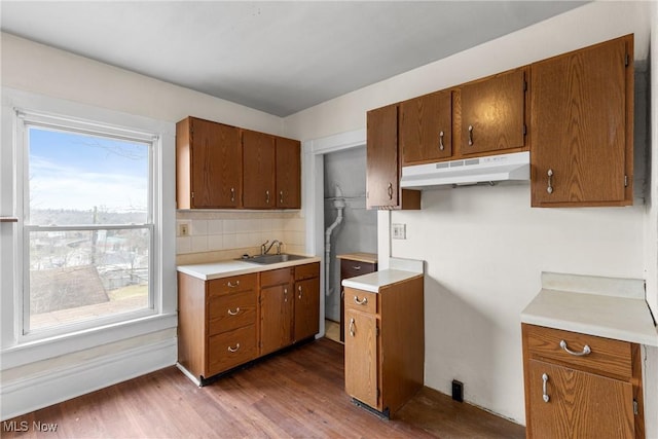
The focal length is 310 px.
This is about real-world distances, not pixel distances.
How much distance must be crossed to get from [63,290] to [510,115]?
3.24 metres

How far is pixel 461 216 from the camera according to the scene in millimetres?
2199

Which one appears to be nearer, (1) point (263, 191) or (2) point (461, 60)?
(2) point (461, 60)

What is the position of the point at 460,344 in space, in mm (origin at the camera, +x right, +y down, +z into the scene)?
(951, 910, 2217)

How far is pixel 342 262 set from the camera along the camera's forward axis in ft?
10.9

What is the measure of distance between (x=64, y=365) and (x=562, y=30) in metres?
3.97

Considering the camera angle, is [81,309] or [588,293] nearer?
[588,293]

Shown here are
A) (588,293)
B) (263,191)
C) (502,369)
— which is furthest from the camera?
(263,191)

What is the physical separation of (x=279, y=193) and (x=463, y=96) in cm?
198

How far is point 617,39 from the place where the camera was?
1434 millimetres

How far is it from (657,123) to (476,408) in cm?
192

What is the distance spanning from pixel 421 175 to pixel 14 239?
2712mm

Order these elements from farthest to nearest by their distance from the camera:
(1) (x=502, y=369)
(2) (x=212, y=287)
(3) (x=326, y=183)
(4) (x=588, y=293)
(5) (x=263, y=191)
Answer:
(3) (x=326, y=183), (5) (x=263, y=191), (2) (x=212, y=287), (1) (x=502, y=369), (4) (x=588, y=293)

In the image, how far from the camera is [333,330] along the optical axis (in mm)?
3625

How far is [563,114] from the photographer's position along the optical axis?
1562 millimetres

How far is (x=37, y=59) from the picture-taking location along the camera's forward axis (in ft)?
6.88

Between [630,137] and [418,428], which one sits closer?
[630,137]

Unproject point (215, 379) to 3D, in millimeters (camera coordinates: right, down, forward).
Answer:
(-915, 1292, 2461)

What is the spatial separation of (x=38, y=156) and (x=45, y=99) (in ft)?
1.32

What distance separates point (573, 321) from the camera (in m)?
1.31

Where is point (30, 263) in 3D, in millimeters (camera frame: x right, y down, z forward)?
(-2073, 307, 2121)

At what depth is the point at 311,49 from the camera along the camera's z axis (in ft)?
7.23

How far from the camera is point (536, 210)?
73.9 inches
